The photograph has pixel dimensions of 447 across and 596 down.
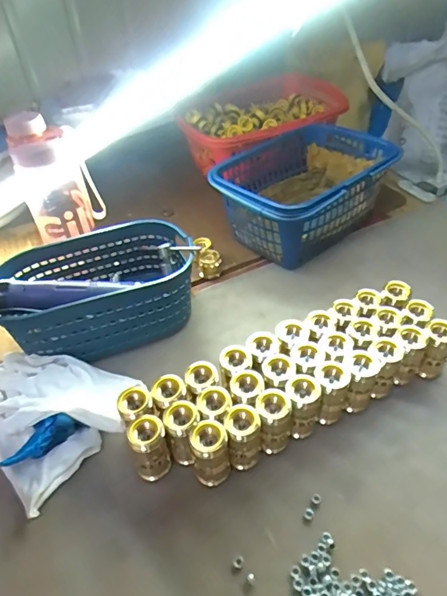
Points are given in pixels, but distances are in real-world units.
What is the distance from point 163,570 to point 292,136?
0.590 metres

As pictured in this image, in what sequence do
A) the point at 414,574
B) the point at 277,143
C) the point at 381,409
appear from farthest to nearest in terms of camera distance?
the point at 277,143 > the point at 381,409 > the point at 414,574

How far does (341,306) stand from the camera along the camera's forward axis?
0.462m

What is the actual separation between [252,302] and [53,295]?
0.238 metres

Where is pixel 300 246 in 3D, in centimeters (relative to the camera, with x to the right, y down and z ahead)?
(10.1, -6.8, 56.4)

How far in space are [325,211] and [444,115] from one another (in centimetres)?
54.6

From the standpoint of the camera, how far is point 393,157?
1.905 ft

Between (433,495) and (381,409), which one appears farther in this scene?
(381,409)

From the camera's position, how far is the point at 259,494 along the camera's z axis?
0.383 meters

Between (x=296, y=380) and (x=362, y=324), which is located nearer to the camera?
(x=296, y=380)

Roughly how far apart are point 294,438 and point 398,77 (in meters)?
0.887

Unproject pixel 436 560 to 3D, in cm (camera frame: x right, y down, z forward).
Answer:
(16.5, 20.4, 33.5)

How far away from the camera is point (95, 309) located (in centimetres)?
45.9

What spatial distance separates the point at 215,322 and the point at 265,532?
0.243 metres

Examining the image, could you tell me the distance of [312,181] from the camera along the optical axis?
0.696 m

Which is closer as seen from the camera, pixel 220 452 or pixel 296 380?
pixel 220 452

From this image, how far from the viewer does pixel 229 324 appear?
52.8 cm

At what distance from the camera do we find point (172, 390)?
40.5 centimetres

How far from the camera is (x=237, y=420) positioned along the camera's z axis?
377 millimetres

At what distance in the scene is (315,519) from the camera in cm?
36.1

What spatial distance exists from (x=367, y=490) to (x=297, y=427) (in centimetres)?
7.9

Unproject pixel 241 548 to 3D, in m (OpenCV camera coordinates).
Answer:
(0.015, 0.203, 0.349)

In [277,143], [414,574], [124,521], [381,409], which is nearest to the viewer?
[414,574]
